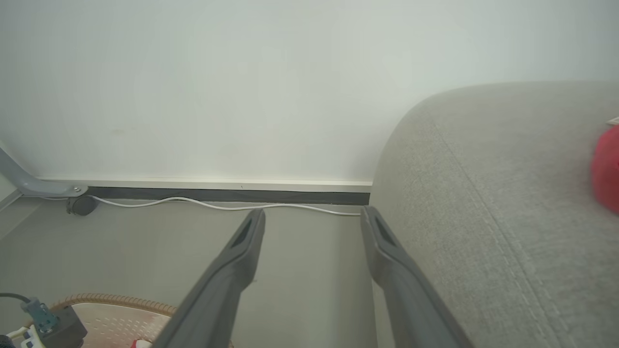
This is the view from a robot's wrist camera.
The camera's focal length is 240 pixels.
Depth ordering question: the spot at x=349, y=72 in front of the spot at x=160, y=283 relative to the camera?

yes

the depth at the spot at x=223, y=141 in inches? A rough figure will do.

About 20 inches.

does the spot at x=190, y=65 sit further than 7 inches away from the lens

yes

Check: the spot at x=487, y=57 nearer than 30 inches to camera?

yes

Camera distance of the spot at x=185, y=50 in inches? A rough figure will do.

Maybe 15 inches.

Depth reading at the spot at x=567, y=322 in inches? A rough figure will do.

Close to 4 inches.

